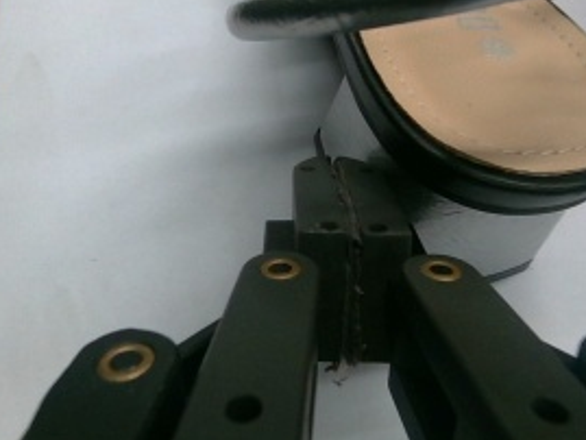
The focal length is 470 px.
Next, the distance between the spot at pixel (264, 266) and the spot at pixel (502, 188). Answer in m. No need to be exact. Estimated: 0.04 metres.
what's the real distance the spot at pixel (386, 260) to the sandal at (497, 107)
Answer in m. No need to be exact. Looks like 0.03 metres.
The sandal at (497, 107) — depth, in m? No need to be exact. 0.08 metres.
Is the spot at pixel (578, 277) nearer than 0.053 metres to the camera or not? Nope.
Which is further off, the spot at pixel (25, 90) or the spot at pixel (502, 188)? The spot at pixel (25, 90), I'd say.
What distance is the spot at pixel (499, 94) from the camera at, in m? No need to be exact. It's roughly 0.09 metres from the lens.
